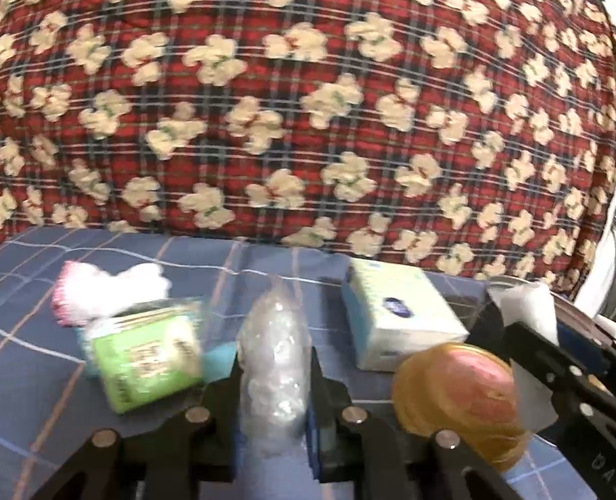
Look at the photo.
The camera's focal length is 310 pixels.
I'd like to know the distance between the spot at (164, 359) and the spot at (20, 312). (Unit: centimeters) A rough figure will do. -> 19 cm
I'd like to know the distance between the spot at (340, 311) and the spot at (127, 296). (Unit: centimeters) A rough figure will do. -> 21 cm
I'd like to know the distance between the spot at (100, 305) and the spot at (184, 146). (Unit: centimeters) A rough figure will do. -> 24 cm
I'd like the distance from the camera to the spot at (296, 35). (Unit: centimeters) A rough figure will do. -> 32 cm
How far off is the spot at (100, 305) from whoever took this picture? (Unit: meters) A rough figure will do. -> 0.19 m
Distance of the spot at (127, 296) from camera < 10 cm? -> No
